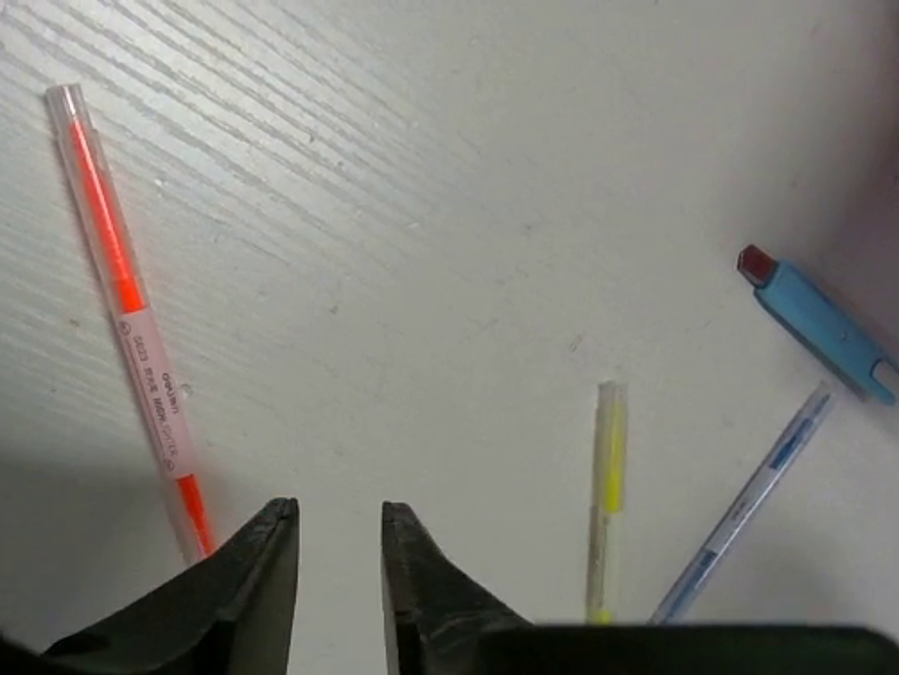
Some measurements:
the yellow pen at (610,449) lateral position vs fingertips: 10 centimeters right
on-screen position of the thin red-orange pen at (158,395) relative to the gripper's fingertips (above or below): Above
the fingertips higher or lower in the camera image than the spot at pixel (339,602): Higher
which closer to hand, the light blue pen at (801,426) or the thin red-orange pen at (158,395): The thin red-orange pen
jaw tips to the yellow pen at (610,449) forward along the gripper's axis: 9 centimeters
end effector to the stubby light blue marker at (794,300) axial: 15 centimeters
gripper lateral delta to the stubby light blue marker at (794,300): 19 centimeters right
